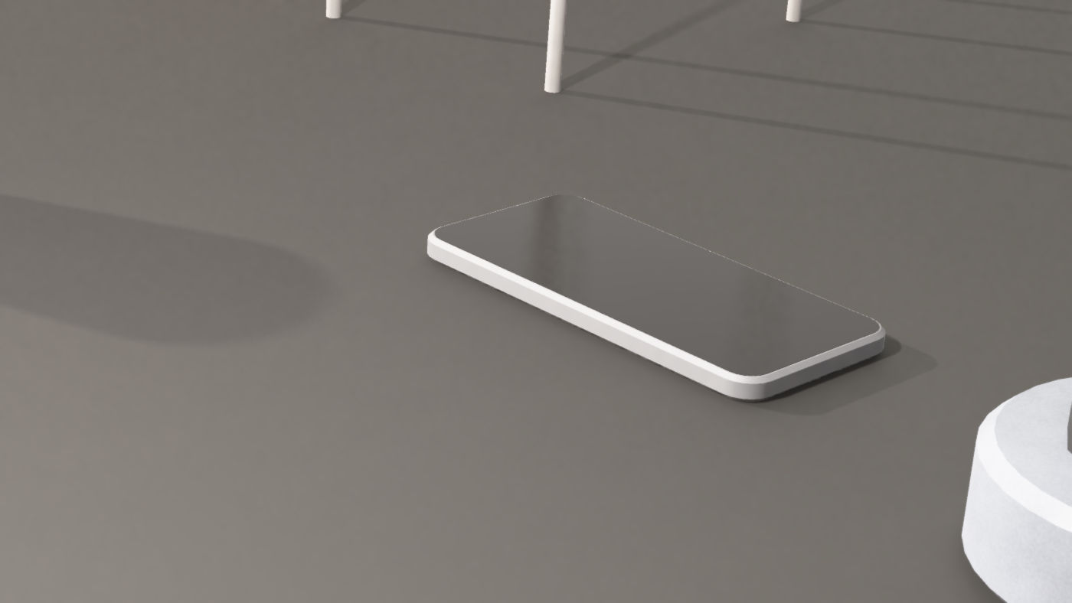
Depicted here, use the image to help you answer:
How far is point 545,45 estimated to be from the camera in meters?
1.02

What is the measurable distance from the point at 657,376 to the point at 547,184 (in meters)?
0.16

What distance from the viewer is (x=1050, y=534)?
1.926ft

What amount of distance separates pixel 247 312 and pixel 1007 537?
256 millimetres

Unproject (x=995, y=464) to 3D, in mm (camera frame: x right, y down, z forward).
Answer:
(115, 41, 608)

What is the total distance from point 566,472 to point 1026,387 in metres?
0.16

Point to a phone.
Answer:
(658, 296)

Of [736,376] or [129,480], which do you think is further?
[736,376]

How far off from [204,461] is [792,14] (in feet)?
1.64

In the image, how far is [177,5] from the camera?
1038 mm

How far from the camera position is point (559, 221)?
811 mm

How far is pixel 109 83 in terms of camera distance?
937mm

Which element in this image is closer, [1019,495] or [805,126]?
[1019,495]

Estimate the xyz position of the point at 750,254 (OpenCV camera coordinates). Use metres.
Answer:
(0.072, -0.016, 0.818)

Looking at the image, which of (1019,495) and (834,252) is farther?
(834,252)

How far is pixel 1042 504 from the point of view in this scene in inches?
23.23

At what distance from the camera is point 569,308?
75.0 centimetres

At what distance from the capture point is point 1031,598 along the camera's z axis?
59.6 centimetres
